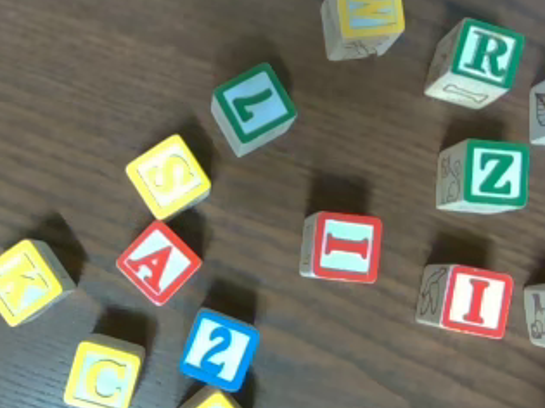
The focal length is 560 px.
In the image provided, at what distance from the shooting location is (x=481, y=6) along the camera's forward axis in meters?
0.320

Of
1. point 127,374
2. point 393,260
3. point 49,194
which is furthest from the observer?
point 393,260

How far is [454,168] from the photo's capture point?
0.945ft

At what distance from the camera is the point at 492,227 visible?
30.7 cm

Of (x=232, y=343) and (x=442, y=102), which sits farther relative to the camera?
(x=442, y=102)

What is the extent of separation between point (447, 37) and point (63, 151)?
20.1cm

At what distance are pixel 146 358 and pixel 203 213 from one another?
0.080m

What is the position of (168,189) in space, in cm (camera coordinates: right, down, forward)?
(-4.8, -0.7, 25.6)

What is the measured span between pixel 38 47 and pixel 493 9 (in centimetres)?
23.8

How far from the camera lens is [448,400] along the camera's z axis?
29.4cm

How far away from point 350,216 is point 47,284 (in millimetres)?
142

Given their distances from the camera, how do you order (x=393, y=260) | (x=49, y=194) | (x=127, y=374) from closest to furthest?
(x=127, y=374) < (x=49, y=194) < (x=393, y=260)

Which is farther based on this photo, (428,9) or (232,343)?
(428,9)

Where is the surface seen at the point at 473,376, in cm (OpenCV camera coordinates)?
(10.1, 8.8, 29.7)

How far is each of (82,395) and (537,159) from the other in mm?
257

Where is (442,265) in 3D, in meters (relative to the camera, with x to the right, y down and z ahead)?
(0.079, 0.030, 0.281)

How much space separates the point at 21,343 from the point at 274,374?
0.130 m

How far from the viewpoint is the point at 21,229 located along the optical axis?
0.893ft

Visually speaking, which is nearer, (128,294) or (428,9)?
(128,294)

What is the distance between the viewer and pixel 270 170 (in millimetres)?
294

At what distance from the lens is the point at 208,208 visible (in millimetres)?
287

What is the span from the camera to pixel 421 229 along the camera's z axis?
302 millimetres

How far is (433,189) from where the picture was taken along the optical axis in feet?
1.002
